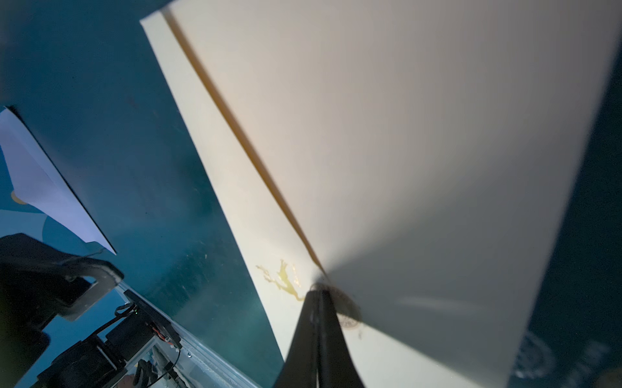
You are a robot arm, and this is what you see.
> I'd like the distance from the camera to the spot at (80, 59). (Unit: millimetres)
approximately 114 mm
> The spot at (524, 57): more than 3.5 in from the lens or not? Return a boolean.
false
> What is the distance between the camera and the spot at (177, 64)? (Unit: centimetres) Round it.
approximately 8 cm
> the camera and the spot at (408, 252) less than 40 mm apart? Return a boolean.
false
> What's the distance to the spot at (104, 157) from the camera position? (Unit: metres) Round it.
approximately 0.16 m
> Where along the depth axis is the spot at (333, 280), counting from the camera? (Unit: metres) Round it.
approximately 0.09 m
